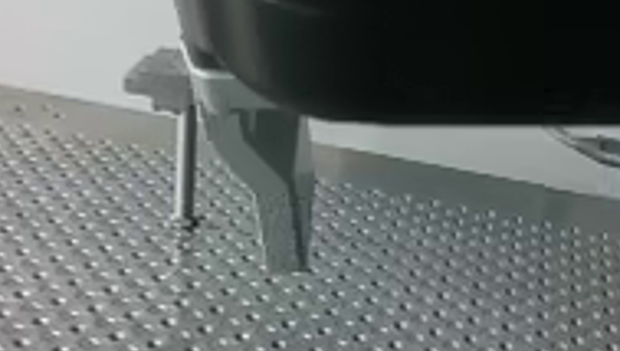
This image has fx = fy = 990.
(1) Need depth of the spot at x=588, y=309 from the camera. Tell me briefly.
Solution: The depth is 0.587 meters.
(2) The spot at x=362, y=211 and the spot at x=73, y=313: which is further from the camera? Tell me briefly.
Solution: The spot at x=362, y=211, I'd say.
(3) Which of the spot at x=31, y=250 and the spot at x=73, y=27 is at the greater distance from the camera? Tell me briefly.
Solution: The spot at x=73, y=27, by depth.
